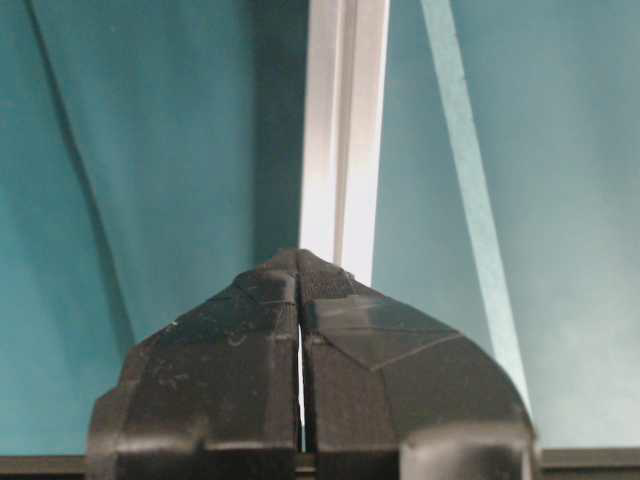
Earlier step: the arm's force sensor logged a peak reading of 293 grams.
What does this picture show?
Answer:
A dark two-part gripper points at a pale metallic strip that runs between two teal panels, with a light diagonal band on the right one.
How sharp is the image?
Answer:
It is somewhat soft and blurry.
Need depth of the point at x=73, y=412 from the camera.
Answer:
~358 mm.
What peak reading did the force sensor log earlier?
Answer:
The force sensor logged a peak of 293 grams.
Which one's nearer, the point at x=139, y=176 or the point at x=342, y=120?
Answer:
The point at x=342, y=120.
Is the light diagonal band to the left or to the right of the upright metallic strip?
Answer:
Right
